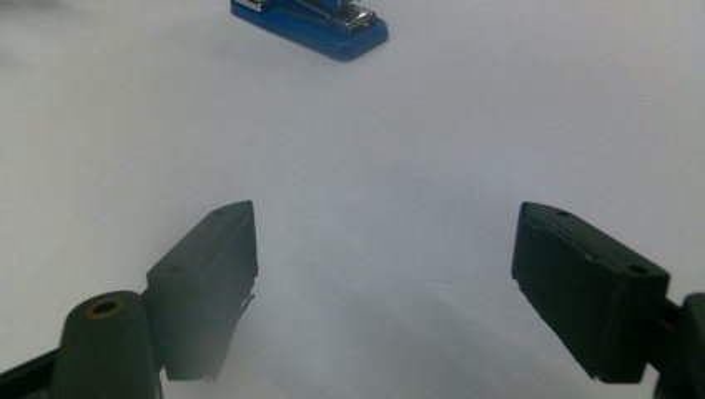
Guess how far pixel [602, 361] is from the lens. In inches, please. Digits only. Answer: 2.7
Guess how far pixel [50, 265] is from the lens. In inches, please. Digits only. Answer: 5.8
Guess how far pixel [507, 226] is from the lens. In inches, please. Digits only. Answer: 6.0
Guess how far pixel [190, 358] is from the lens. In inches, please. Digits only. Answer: 2.5
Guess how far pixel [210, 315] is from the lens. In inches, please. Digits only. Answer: 2.5
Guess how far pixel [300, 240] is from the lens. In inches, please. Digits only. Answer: 6.0
